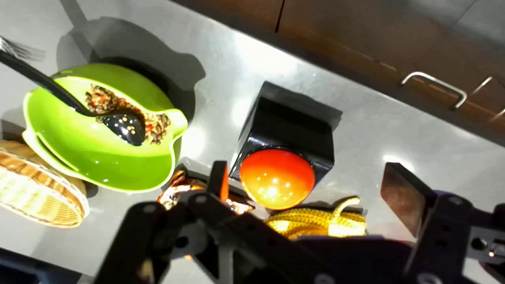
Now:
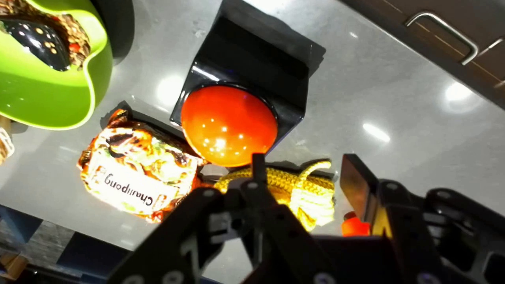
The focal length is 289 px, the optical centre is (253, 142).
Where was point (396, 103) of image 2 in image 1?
[405, 145]
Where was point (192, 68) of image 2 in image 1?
[248, 138]
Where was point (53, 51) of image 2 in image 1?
[133, 132]
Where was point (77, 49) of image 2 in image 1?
[151, 128]
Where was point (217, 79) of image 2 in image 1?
[266, 144]
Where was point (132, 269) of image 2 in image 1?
on the gripper
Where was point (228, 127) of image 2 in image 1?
[277, 178]
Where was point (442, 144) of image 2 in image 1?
[452, 174]
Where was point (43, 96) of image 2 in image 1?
[126, 167]
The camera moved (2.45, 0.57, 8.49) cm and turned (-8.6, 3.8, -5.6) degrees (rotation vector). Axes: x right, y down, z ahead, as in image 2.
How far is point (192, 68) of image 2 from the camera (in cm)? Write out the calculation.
Match in image 1: (248, 138)
Lens distortion: small
Without the rotation = (248, 138) rotated by (8.6, -3.8, 5.6) degrees = (231, 93)
Parallax in x = 231 - 192 = 39 px
Pixels from centre = 231 - 253 = -22 px
Depth = (focal length * move right - pixels from centre * move ahead) / parallax = (289 * 2.45 - (-22) * 8.49) / 39 = (708.05 - (-186.78)) / 39 = 894.83 / 39 = 22.9 cm
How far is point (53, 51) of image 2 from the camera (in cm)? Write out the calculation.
Match in image 1: (133, 132)
Lens distortion: small
Without the rotation = (133, 132) rotated by (8.6, -3.8, 5.6) degrees = (111, 74)
Parallax in x = 111 - 53 = 58 px
Pixels from centre = 111 - 253 = -142 px
Depth = (focal length * move right - pixels from centre * move ahead) / parallax = (289 * 2.45 - (-142) * 8.49) / 58 = (708.05 - (-1205.58)) / 58 = 1913.63 / 58 = 33.0 cm
